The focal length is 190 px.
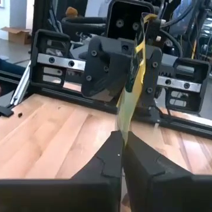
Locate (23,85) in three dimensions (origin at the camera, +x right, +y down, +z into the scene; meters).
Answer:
(-0.243, -0.062, 0.563)

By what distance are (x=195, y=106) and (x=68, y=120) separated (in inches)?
14.89

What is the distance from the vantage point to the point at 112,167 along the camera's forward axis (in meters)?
0.065

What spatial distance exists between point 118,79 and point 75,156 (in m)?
0.289

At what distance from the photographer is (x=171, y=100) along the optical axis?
0.693 ft

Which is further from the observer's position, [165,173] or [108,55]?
[108,55]

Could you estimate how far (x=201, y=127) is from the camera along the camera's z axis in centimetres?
64.8

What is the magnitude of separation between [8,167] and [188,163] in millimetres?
400

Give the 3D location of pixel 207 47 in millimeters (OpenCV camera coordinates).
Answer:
(2599, -1508, 4922)

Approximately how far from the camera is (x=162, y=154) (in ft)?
1.582

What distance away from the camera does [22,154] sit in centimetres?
37.0

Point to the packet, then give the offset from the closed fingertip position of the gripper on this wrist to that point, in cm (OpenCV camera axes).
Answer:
[132,82], offset (0.5, -3.2, -0.2)

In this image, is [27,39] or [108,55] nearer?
[108,55]

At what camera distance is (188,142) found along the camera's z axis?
1.865 feet

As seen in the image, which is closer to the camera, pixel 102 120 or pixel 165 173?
pixel 165 173

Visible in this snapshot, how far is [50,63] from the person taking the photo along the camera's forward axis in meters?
0.192

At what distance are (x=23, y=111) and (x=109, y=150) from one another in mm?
492

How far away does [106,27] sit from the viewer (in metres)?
0.208
